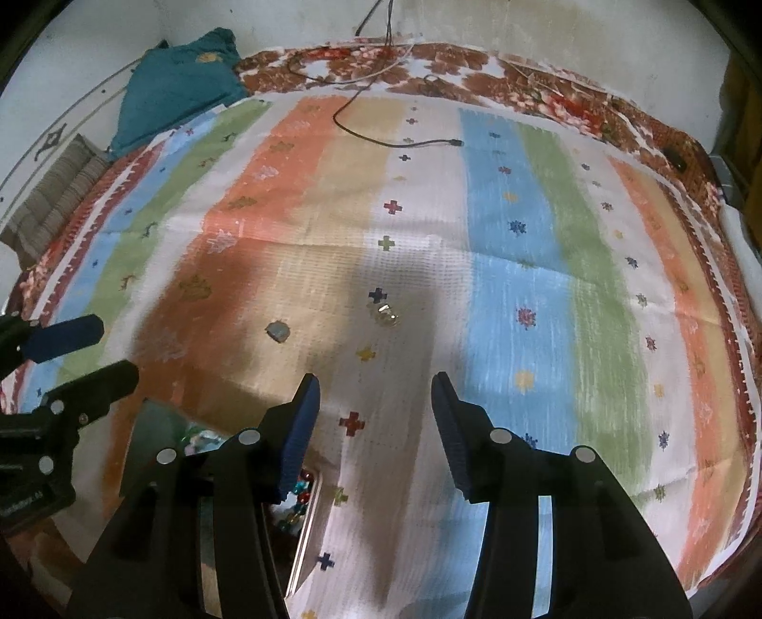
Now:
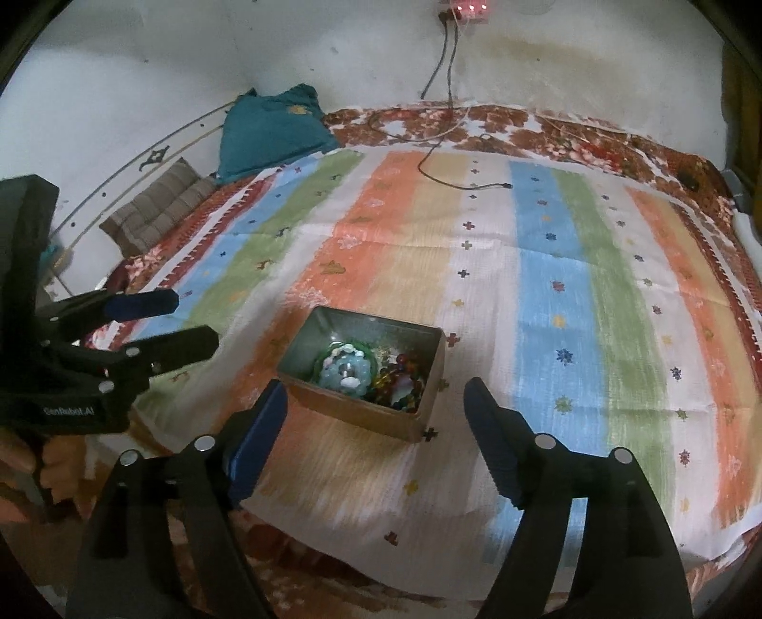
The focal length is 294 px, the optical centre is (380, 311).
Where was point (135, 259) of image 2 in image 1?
[29, 272]
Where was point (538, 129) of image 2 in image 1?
[500, 74]
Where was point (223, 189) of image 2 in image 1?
[114, 165]
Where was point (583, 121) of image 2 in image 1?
[556, 72]
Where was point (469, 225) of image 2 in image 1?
[394, 206]
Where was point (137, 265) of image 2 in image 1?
[29, 281]
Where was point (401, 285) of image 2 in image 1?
[282, 320]
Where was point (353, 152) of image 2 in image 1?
[259, 102]
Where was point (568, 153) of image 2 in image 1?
[537, 105]
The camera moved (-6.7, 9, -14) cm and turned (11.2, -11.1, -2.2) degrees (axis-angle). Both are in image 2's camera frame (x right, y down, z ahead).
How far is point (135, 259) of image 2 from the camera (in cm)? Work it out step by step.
Match in image 1: (29, 272)
Lens distortion: too large to triangulate
Estimated depth ≈ 57.1 cm
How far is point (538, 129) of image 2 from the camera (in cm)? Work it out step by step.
Match in image 1: (500, 74)
Lens distortion: too large to triangulate
Estimated depth ≈ 69.1 cm
